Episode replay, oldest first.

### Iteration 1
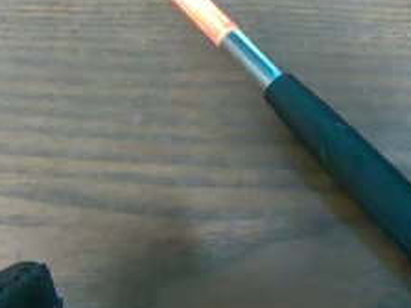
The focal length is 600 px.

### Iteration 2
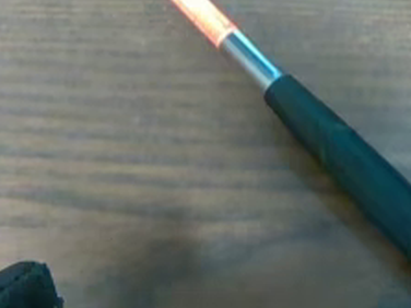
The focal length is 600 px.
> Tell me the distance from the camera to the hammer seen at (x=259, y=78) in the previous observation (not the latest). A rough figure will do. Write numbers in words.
twenty centimetres
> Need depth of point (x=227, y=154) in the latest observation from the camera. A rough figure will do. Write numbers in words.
twenty centimetres

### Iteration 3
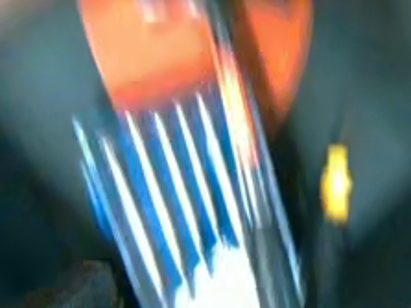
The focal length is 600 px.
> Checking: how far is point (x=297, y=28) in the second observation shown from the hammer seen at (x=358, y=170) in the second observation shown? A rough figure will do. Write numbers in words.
six centimetres
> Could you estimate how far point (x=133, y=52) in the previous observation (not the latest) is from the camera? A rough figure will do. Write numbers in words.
twenty-two centimetres
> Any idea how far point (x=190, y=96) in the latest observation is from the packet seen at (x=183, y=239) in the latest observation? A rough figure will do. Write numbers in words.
six centimetres
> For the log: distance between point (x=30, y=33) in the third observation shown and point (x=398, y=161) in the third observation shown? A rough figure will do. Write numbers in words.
nineteen centimetres
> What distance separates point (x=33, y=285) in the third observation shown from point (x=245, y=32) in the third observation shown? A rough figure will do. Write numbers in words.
fourteen centimetres
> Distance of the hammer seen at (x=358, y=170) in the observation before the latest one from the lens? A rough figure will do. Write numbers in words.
eighteen centimetres
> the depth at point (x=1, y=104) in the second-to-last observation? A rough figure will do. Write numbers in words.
twenty-two centimetres
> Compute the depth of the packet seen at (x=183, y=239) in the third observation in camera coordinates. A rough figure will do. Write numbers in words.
twenty-seven centimetres
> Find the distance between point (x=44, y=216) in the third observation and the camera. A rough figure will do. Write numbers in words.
twenty-eight centimetres
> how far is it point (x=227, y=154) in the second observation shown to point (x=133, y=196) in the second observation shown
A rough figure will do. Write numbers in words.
three centimetres
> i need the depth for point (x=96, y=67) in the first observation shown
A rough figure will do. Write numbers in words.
twenty-two centimetres
